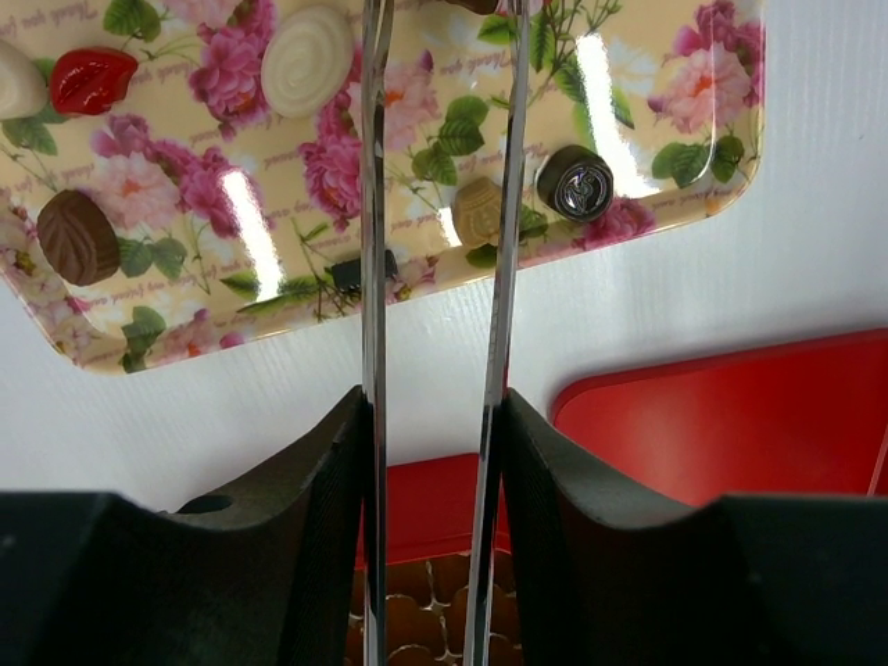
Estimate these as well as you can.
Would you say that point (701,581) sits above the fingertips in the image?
no

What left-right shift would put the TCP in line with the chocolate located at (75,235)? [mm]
left by 135 mm

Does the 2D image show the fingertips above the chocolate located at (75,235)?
no

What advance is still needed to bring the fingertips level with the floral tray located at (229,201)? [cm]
roughly 9.7 cm

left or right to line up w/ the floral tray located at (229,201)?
left

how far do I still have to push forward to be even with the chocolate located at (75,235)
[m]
roughly 0.079 m

